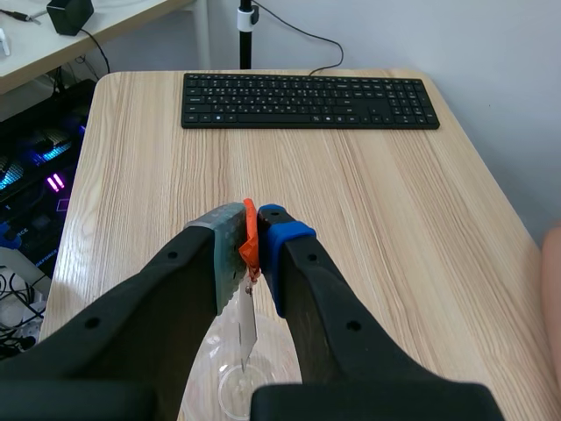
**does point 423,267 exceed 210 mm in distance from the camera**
Yes

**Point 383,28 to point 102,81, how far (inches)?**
~20.0 in

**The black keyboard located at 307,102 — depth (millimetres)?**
~550 mm

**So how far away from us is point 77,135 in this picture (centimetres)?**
~80.9 cm

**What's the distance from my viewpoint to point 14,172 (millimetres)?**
~722 mm

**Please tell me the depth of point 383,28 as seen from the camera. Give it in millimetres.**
~643 mm

